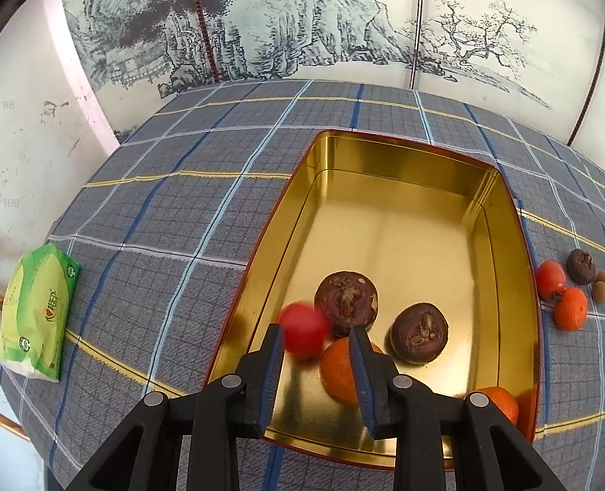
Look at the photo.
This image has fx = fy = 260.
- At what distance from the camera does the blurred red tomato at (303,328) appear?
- about 137 millimetres
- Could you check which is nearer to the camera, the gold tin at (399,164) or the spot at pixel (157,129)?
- the gold tin at (399,164)
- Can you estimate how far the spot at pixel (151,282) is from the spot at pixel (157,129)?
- about 346 millimetres
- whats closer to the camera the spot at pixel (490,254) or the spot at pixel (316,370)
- the spot at pixel (316,370)
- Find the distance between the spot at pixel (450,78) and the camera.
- about 447 millimetres
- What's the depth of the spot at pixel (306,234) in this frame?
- about 212 millimetres
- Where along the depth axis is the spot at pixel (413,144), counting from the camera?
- about 207 millimetres
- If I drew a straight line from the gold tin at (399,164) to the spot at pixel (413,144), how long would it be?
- about 25 millimetres
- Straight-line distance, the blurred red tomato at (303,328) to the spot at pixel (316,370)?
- about 36 millimetres
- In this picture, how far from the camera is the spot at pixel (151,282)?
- about 199 millimetres
